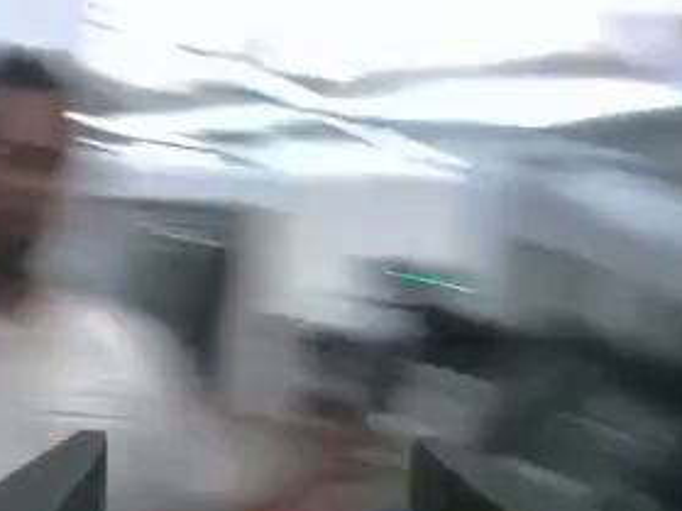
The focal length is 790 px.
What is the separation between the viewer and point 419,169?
2.773 metres

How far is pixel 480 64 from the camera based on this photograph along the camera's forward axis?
9.235 feet

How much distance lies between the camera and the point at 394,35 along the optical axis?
2.834 metres

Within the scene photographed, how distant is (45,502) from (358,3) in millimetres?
2891

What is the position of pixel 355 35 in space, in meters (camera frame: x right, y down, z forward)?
(0.034, -0.742, 2.817)

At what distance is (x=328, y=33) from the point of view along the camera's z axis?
2.803 m

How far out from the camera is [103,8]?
260.2 centimetres

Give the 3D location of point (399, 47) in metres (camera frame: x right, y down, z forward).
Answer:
(0.181, -0.697, 2.831)

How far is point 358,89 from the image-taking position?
279.1 cm

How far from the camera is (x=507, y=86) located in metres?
2.822

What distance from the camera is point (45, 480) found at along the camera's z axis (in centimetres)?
8.2

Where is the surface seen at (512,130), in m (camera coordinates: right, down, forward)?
(0.541, -0.400, 2.779)

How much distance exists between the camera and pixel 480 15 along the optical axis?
2855 mm
